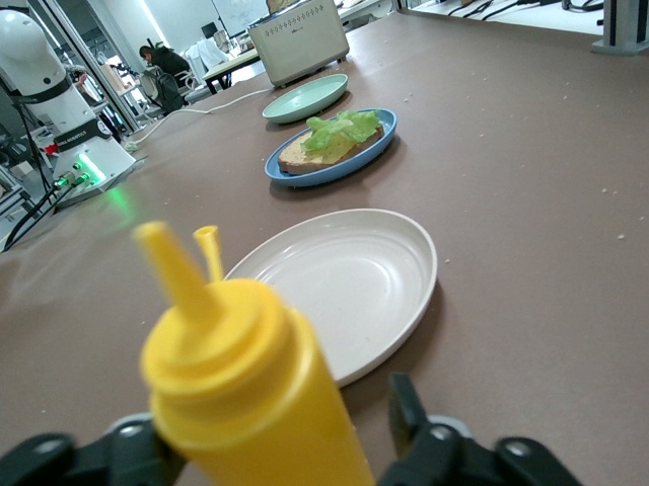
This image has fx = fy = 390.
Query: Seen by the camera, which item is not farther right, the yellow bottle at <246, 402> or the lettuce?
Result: the yellow bottle
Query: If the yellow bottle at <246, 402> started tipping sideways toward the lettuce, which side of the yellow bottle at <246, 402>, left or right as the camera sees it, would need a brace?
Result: right
